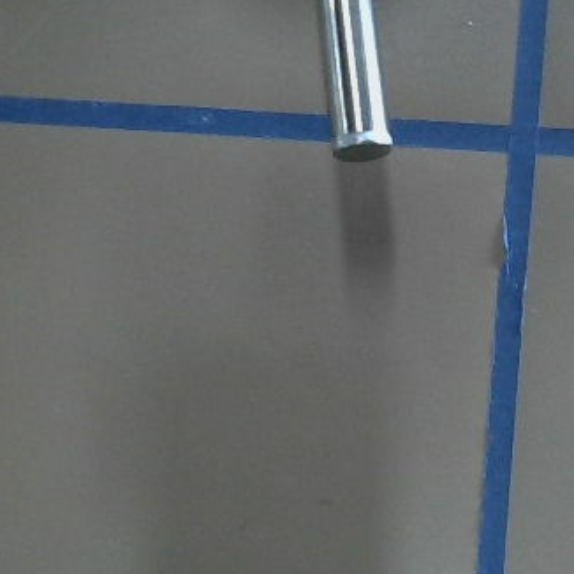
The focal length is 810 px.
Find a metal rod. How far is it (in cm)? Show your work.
Pixel: (361, 136)
Edges: (322, 21), (374, 16)
Size in pixels = √((374 - 322)² + (21 - 16)²) = 52 px
Real size ≈ 1.6 cm
Distance = focal length · real size / size in pixels = 810 · 1.6 / 52 = 24.9 cm
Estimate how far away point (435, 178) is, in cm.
30.1
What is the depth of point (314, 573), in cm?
30.5
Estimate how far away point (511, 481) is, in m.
0.299
